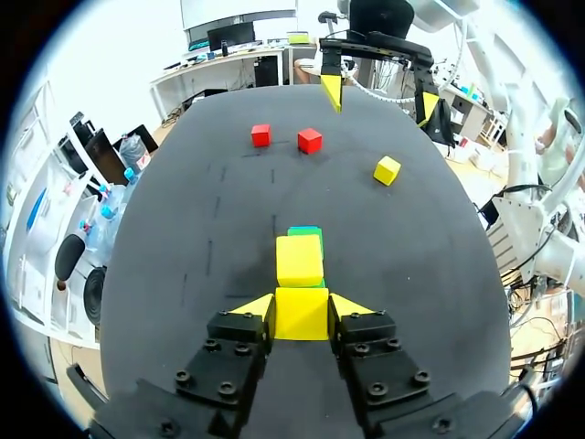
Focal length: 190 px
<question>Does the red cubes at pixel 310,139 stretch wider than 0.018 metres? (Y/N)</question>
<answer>Y.</answer>
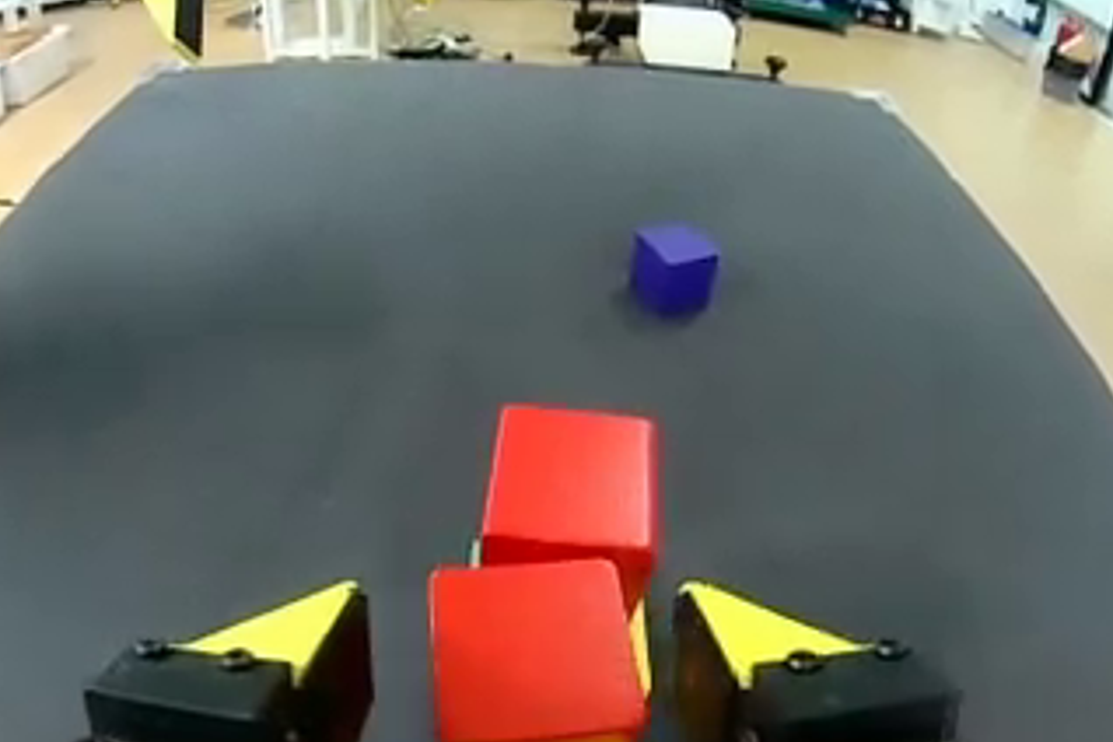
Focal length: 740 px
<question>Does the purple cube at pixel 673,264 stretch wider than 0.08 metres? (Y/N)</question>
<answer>N.</answer>
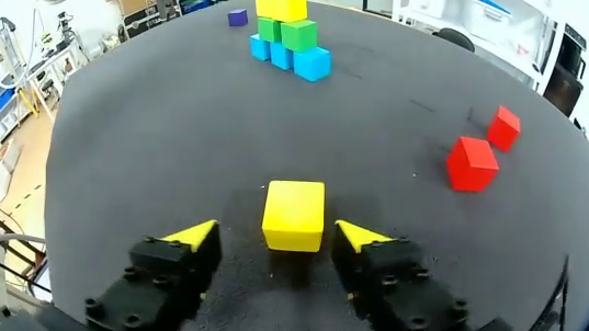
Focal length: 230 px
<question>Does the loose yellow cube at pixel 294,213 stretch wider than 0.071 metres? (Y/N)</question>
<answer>N.</answer>
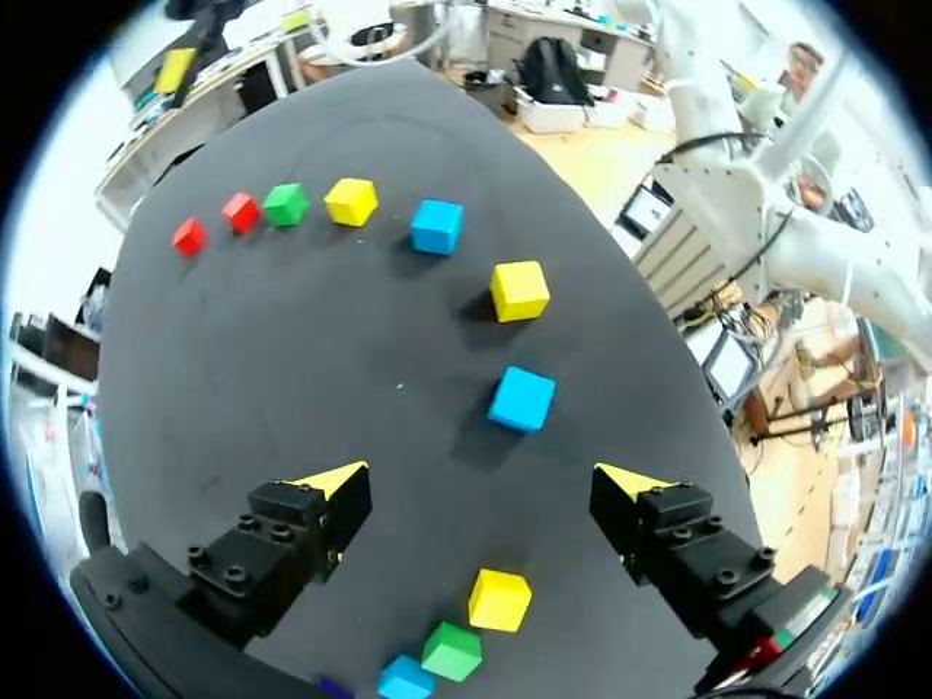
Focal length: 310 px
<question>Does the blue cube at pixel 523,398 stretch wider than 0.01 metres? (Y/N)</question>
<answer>Y.</answer>
